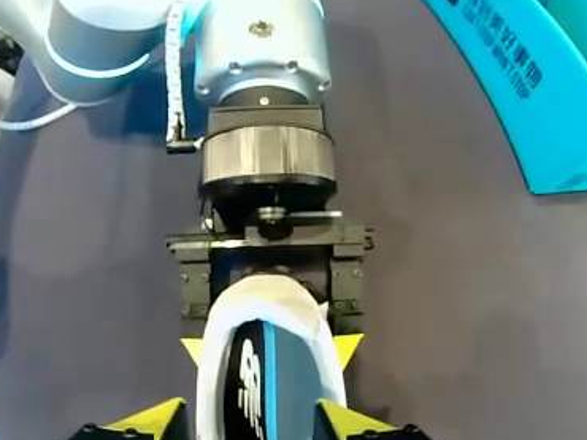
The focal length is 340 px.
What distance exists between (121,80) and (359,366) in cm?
31.2

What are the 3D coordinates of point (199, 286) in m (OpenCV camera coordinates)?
(-0.061, 0.042, 0.206)

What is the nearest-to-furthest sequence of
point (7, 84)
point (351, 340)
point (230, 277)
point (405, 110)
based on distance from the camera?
1. point (351, 340)
2. point (230, 277)
3. point (405, 110)
4. point (7, 84)

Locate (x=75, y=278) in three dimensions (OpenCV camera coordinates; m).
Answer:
(-0.211, 0.050, 0.271)

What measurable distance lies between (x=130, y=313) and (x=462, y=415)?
30.3 centimetres

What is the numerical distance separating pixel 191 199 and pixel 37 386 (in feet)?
0.841

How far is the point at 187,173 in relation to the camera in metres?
0.299

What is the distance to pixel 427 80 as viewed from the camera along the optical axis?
32.5 cm

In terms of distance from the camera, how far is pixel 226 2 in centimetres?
19.1

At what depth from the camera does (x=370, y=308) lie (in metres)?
0.254

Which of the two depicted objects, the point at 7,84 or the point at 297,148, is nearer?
the point at 297,148

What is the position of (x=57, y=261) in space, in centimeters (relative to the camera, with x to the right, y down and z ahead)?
(-23.9, 3.3, 27.8)

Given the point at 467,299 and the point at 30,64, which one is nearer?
the point at 467,299

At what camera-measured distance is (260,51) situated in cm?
18.7

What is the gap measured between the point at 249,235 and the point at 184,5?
6.61 inches

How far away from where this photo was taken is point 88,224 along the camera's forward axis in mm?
289

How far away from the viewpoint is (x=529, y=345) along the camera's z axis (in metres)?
0.235

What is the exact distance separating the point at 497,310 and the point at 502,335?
0.90 inches

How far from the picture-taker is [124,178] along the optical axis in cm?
30.2

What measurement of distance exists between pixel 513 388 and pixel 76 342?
409 millimetres

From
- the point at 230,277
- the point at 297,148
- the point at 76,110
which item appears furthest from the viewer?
the point at 76,110

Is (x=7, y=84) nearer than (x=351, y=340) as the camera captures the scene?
No

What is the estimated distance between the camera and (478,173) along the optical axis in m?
0.288
